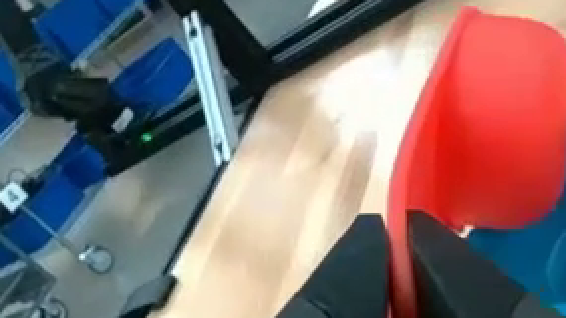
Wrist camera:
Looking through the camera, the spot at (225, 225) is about 48 cm away.
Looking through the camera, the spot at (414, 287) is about 9 cm away.
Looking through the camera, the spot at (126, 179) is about 383 cm away.
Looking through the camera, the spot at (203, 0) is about 61 cm away.
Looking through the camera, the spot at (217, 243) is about 47 cm away.
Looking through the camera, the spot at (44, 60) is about 76 cm away.
